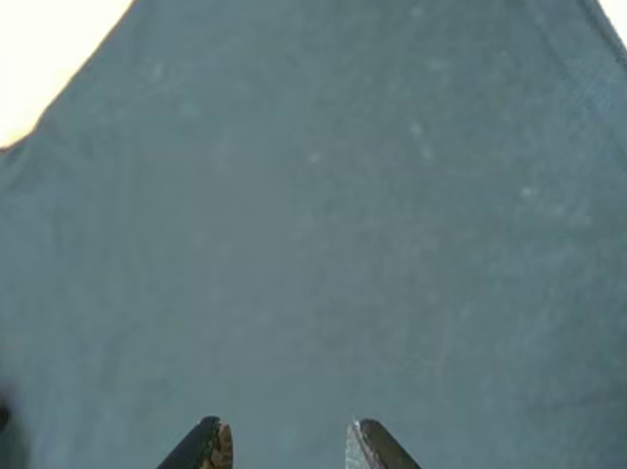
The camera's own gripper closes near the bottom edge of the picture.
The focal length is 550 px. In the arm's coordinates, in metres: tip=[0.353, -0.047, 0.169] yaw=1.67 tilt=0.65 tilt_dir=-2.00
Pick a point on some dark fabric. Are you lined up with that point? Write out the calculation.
Dark fabric: pixel (349, 208)
Where the gripper would land if lowered vertically: (510, 287)
Gap right in the image ≈ -0.082 m
Gap up in the image ≈ 0.032 m
Image right, in the arm's axes = (cos(yaw), sin(yaw)) = (cos(1.67), sin(1.67)) = (-0.099, 0.995)
Image up, in the arm's axes = (-sin(yaw), cos(yaw)) = (-0.995, -0.099)
Move = gap right × image right + gap up × image up = -0.082 × (-0.099, 0.995) + 0.032 × (-0.995, -0.099) = (-0.024, -0.085) m
Target = tip + move = (0.353, -0.047) + (-0.024, -0.085) = (0.329, -0.132) m
Length of the move = √((-0.024)² + (-0.085)²) = 0.088 m
Lined up (within 0.02 m)? 0.088 ≥ 0.02, so no
